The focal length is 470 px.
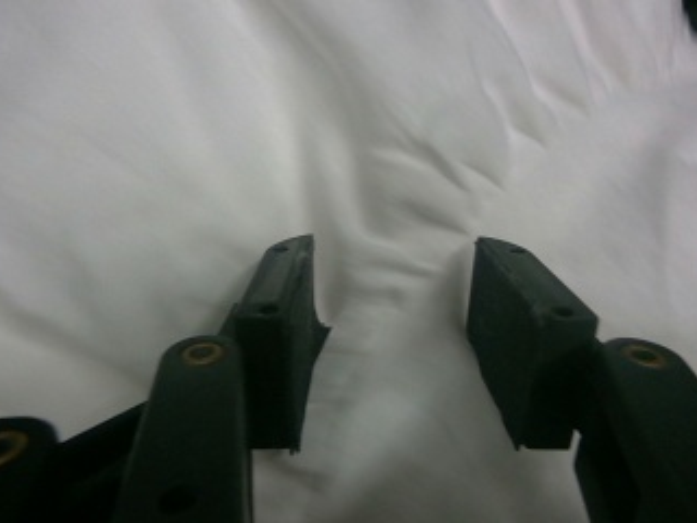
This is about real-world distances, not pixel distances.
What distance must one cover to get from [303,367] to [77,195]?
96 millimetres

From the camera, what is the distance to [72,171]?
0.492 ft

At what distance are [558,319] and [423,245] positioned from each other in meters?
0.082

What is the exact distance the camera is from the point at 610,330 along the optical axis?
0.146 meters

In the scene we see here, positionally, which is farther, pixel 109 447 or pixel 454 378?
pixel 454 378

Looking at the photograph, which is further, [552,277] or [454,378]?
[454,378]

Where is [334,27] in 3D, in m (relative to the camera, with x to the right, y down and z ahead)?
(-0.005, -0.089, 0.179)

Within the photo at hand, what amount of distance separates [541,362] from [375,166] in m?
0.105

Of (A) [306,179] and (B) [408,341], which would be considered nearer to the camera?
(B) [408,341]

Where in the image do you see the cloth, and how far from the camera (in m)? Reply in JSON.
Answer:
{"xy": [109, 164], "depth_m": 0.153}

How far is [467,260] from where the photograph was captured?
150 millimetres

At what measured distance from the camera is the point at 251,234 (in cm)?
14.2

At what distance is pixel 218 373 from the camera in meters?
0.068

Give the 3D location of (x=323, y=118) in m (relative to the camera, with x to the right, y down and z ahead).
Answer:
(-0.009, -0.052, 0.171)

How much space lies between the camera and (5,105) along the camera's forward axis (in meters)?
0.158

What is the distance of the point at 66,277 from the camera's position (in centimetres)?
11.9

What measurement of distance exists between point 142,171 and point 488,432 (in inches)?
5.05

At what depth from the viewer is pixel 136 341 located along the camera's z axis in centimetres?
11.5
